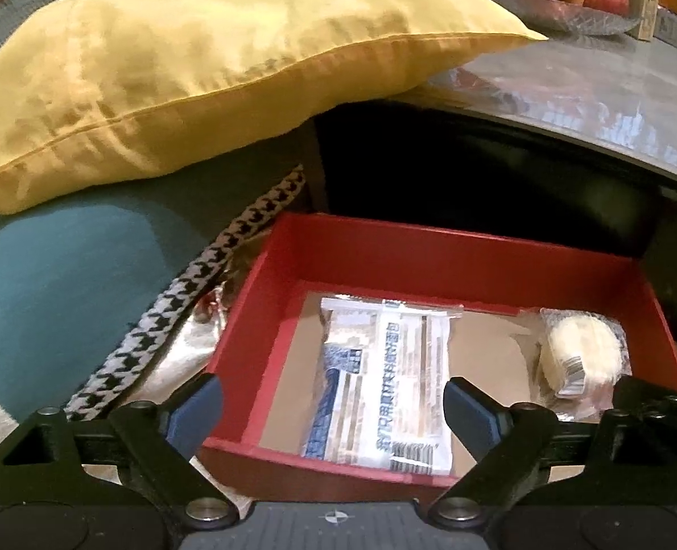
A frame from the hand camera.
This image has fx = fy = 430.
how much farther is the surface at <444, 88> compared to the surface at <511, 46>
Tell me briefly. The surface at <444, 88> is farther by 0.053m.
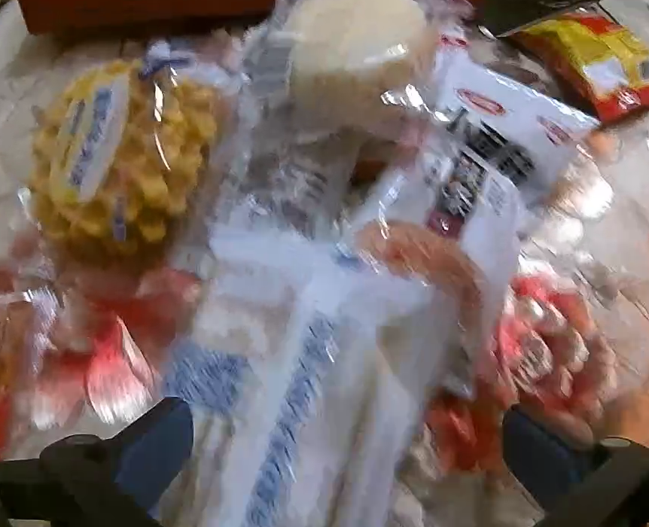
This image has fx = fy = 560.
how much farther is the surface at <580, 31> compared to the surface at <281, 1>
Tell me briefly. The surface at <580, 31> is farther by 0.061m.
